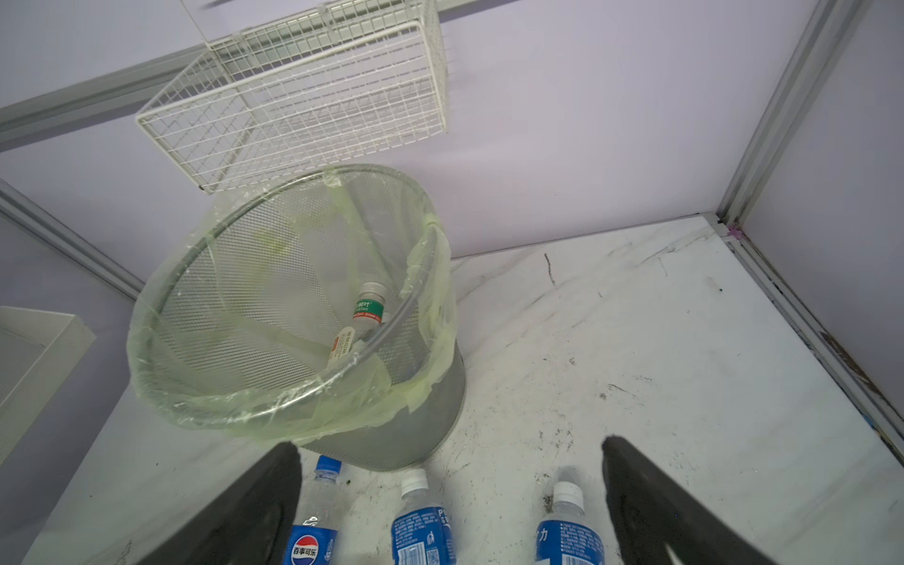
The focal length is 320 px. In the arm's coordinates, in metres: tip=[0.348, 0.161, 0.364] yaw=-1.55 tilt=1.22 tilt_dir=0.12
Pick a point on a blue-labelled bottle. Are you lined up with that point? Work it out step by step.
Blue-labelled bottle: at (422, 530)
Where the gripper would land if lowered vertically: (528, 547)
Error right in the image ≈ -0.101 m
Error up in the image ≈ 0.011 m
Image right, in the arm's axes = (cos(yaw), sin(yaw)) = (cos(-1.55), sin(-1.55)) = (0.021, -1.000)
Image up, in the arm's axes = (-sin(yaw), cos(yaw)) = (1.000, 0.021)
Move = error right × image right + error up × image up = -0.101 × (0.021, -1.000) + 0.011 × (1.000, 0.021) = (0.009, 0.101) m
Target = tip + move = (0.348, 0.161) + (0.009, 0.101) = (0.357, 0.262) m
Length of the move = √(0.009² + 0.101²) = 0.101 m
Lined up (within 0.02 m)? 0.101 ≥ 0.02, so no
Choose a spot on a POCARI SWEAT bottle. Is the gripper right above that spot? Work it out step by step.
POCARI SWEAT bottle: at (569, 544)
Where the gripper would land if lowered vertically: (528, 547)
Error right in the image ≈ 0.042 m
Error up in the image ≈ -0.003 m
Image right, in the arm's axes = (cos(yaw), sin(yaw)) = (cos(-1.55), sin(-1.55)) = (0.021, -1.000)
Image up, in the arm's axes = (-sin(yaw), cos(yaw)) = (1.000, 0.021)
Move = error right × image right + error up × image up = 0.042 × (0.021, -1.000) + (-0.003) × (1.000, 0.021) = (-0.002, -0.042) m
Target = tip + move = (0.348, 0.161) + (-0.002, -0.042) = (0.346, 0.119) m
Length of the move = √((-0.002)² + (-0.042)²) = 0.042 m
Lined up (within 0.02 m)? 0.042 ≥ 0.02, so no
